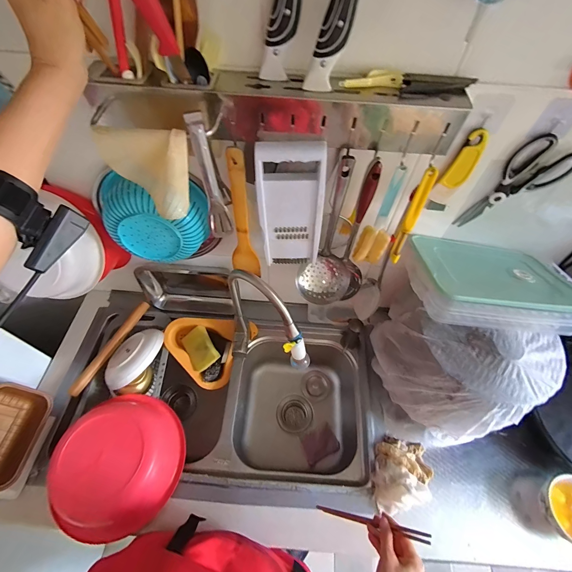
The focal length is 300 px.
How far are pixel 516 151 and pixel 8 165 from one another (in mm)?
665

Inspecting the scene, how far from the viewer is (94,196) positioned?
595 mm

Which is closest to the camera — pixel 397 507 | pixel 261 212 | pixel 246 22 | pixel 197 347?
pixel 246 22

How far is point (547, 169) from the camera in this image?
50.2cm

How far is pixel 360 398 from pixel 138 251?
66.5 centimetres

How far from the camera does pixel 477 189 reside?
559 mm

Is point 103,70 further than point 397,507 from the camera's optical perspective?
No

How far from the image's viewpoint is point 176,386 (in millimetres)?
1026

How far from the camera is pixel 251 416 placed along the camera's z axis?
0.937 meters

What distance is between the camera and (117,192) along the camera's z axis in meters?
0.534

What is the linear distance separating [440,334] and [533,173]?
32.9cm

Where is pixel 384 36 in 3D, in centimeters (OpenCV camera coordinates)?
(12.3, -30.9, 37.0)

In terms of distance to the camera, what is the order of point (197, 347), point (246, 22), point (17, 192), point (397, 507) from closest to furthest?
point (17, 192), point (246, 22), point (397, 507), point (197, 347)

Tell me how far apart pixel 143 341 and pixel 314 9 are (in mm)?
776

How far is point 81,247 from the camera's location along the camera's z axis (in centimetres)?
62.1

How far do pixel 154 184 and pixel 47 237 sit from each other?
16.6 centimetres

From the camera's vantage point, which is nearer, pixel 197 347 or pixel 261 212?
pixel 261 212

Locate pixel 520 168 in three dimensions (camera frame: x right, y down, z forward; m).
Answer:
(0.396, -0.198, 0.505)

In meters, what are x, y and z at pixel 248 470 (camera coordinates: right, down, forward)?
(-0.093, 0.458, 0.744)

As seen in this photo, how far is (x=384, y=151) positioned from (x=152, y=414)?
0.721 metres

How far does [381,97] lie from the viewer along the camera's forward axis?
39.2cm

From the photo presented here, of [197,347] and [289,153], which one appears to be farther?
[197,347]

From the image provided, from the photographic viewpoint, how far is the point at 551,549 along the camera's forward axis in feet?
2.137
